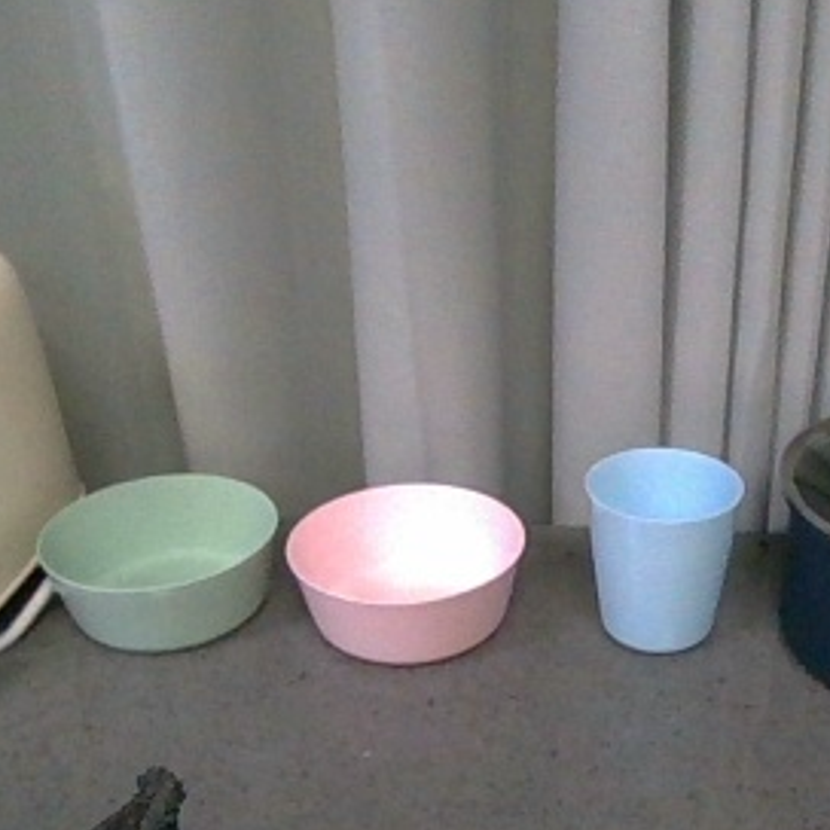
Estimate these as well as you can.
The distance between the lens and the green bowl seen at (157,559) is 65.4 centimeters.
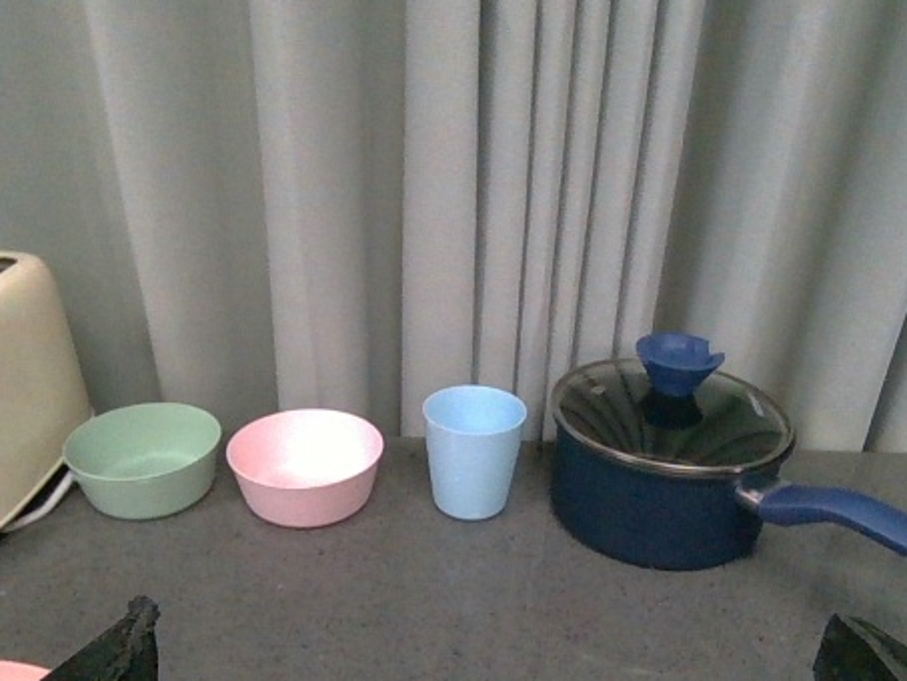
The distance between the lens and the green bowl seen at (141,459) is 65.3 centimeters.
